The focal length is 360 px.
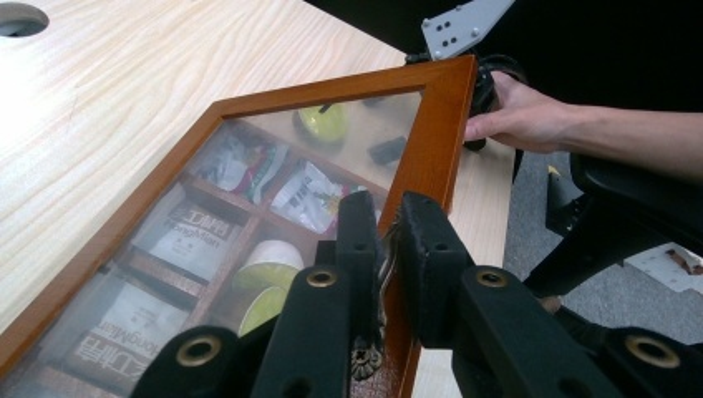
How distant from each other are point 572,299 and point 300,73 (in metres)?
1.318

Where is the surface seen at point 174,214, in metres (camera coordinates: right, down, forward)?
(-0.112, 0.011, 0.228)

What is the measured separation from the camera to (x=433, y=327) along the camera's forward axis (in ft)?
0.270

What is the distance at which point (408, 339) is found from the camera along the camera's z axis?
0.092 m

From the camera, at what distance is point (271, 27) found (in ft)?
1.446

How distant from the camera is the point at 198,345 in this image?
0.060 meters

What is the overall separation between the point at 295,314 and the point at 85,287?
0.200m

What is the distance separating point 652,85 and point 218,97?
0.627 metres

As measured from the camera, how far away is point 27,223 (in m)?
0.245

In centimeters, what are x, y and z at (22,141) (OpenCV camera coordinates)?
(-25.1, -4.3, 27.3)

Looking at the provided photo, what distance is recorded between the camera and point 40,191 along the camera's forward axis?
0.847 ft

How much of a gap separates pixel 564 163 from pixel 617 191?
1576 millimetres

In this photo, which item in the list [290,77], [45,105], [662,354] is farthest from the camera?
[290,77]

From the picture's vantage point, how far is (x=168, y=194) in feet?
0.788

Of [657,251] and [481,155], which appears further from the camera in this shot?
[657,251]

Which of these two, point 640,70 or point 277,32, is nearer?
point 277,32

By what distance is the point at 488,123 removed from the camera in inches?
13.55

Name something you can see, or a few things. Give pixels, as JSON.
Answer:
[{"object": "lid", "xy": [431, 150]}]
